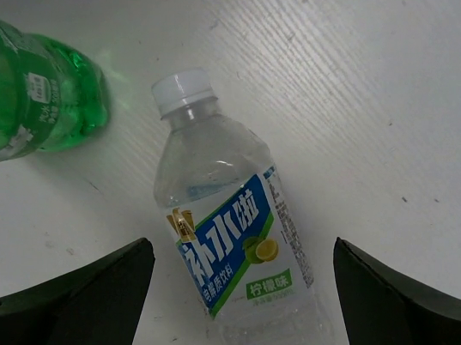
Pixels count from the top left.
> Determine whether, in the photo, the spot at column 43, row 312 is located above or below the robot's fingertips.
below
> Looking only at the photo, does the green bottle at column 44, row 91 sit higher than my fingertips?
yes
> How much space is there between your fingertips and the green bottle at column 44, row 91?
4.1 inches
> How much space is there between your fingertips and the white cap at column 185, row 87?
3.6 inches
